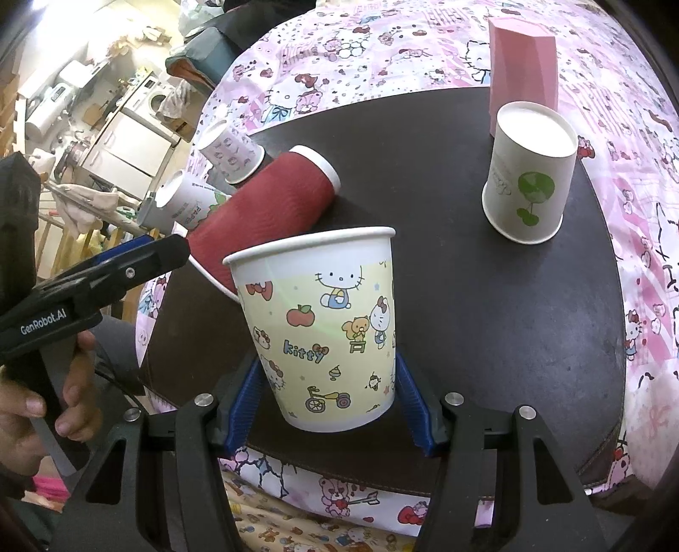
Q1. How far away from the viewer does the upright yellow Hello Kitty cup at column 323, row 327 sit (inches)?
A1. 3.2 in from the camera.

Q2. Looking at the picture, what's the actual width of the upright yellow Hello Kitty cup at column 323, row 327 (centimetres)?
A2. Somewhere near 5.3 cm.

